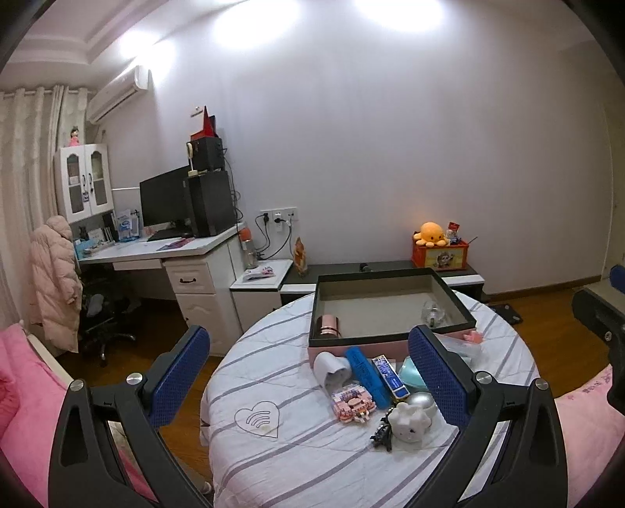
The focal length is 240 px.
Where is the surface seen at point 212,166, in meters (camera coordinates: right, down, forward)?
(-0.552, -0.529, 1.263)

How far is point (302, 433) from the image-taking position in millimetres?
243

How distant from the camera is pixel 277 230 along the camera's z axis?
1.570 meters

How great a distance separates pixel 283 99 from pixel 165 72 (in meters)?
1.137

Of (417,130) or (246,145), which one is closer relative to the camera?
(417,130)

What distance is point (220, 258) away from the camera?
127.4 cm

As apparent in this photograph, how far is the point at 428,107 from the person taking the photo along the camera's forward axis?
1.148 meters

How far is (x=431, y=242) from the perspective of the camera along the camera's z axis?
48.60 inches

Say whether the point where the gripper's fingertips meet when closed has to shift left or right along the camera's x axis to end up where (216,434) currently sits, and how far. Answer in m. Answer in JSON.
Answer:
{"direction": "left", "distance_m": 0.121}

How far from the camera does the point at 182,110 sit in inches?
54.37

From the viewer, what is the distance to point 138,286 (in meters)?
2.064

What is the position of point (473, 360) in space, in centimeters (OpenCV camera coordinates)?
(27.0, 16.7, 29.5)

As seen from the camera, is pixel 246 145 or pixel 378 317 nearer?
pixel 378 317

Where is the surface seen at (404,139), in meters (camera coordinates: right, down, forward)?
(0.595, -0.717, 1.254)

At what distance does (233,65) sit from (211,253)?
4.290 ft

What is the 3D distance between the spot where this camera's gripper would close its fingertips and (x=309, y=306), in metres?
0.419

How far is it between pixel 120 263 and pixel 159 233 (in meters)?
0.438

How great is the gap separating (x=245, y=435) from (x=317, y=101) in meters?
1.566

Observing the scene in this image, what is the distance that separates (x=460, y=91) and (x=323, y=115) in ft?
3.149

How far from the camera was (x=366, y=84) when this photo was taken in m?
1.168

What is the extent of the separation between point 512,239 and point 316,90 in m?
1.727

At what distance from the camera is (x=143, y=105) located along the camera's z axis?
1.395 m

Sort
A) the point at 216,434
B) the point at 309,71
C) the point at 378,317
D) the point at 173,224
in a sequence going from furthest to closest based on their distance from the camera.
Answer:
the point at 173,224, the point at 309,71, the point at 378,317, the point at 216,434

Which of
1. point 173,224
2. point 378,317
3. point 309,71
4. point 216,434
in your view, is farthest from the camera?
point 173,224

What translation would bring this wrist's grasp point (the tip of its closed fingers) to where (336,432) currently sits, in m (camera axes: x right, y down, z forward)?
(0.037, 0.183, 0.110)

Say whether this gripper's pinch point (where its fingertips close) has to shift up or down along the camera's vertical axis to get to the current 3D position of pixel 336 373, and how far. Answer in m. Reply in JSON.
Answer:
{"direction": "down", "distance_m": 0.129}
